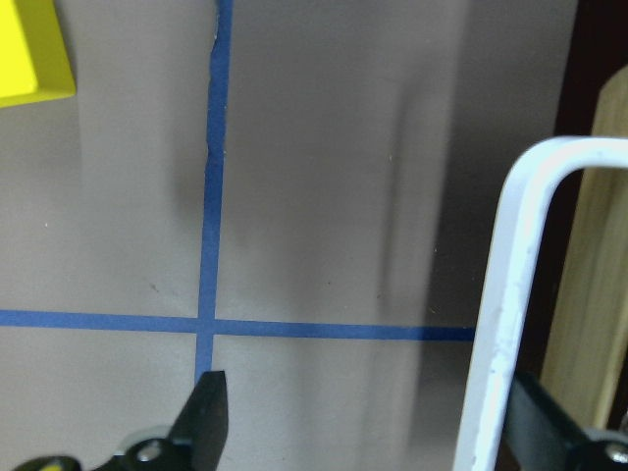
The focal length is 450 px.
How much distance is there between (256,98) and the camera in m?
0.249

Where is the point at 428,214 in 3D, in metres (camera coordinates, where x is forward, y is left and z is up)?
(0.281, -0.069, 0.014)

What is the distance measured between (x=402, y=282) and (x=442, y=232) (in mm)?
40

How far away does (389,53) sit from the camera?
0.834 feet

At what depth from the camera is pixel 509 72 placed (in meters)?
0.268

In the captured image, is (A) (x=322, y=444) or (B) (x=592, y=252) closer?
(B) (x=592, y=252)

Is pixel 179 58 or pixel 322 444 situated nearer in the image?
pixel 179 58

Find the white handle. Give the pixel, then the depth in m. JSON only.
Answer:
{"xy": [500, 275], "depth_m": 0.145}

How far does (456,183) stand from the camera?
280mm

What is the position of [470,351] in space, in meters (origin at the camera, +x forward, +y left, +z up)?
(0.312, -0.106, -0.079)

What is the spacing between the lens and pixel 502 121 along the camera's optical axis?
0.901ft

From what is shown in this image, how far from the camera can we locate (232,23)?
0.779ft

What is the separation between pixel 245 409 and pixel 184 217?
0.431ft

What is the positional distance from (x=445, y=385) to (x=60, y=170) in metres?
0.275

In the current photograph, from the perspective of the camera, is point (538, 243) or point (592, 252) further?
point (592, 252)

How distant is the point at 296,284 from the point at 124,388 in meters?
0.123

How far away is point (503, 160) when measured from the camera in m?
0.281

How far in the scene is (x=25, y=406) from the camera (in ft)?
0.888
